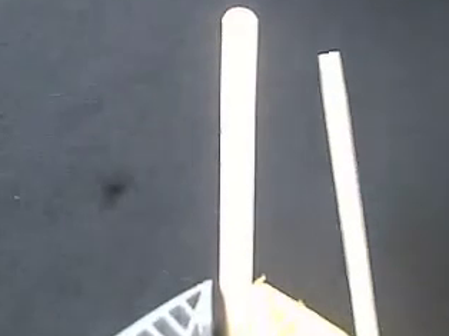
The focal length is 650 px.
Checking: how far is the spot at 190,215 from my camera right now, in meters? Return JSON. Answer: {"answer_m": 0.280}
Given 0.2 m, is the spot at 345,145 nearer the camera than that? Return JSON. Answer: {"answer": false}
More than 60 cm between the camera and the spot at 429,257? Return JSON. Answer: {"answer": false}
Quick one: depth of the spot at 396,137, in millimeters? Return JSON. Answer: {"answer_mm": 296}
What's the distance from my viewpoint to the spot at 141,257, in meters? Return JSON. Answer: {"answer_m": 0.275}
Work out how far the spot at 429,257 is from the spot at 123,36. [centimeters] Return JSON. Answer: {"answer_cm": 16.8}
